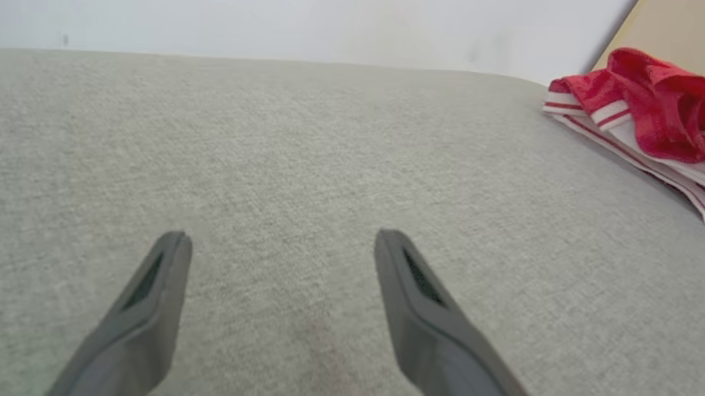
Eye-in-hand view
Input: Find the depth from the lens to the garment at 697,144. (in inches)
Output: 11.6in
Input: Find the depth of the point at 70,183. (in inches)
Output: 4.6in
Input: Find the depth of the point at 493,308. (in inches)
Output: 5.6in
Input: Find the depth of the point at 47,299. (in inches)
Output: 3.5in
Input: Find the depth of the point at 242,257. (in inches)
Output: 4.7in
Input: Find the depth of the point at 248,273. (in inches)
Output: 4.6in
